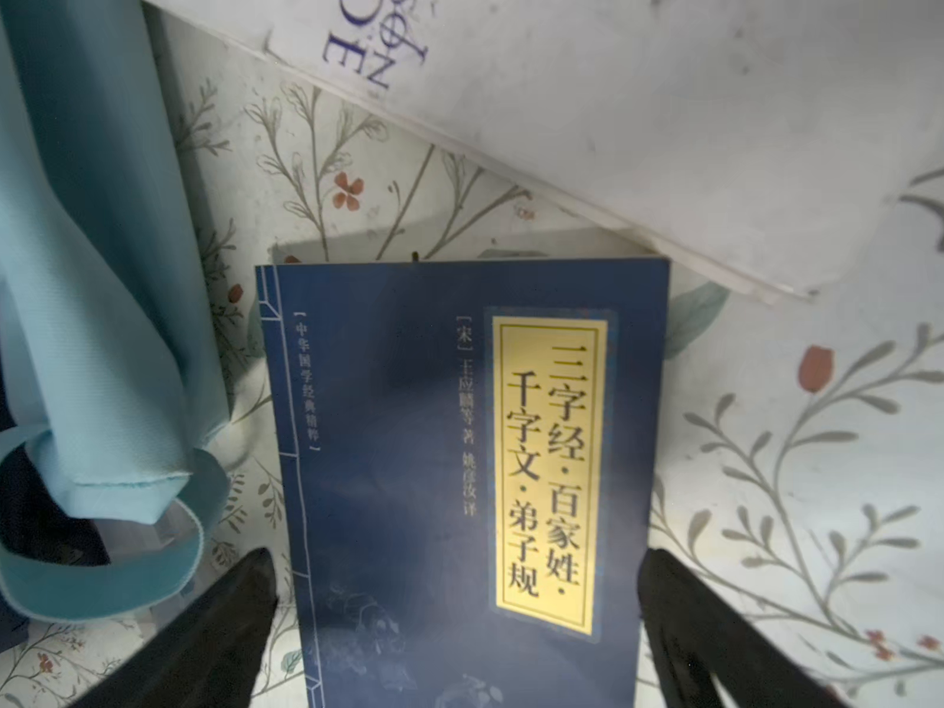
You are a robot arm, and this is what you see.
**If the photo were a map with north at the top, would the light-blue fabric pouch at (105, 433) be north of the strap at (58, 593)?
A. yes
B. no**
A

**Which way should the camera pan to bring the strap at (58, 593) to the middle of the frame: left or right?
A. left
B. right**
A

